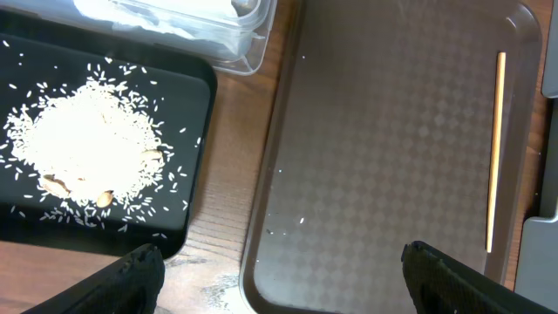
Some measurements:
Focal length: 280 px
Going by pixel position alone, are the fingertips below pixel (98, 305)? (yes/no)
no

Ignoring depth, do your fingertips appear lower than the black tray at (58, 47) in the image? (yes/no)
yes

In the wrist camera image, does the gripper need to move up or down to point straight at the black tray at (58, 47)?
up

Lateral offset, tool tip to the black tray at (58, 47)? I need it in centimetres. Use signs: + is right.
-21.5

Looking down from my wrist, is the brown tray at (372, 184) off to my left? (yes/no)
no

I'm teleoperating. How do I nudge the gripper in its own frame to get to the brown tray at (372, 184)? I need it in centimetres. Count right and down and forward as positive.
(10.3, 9.5, 20.1)

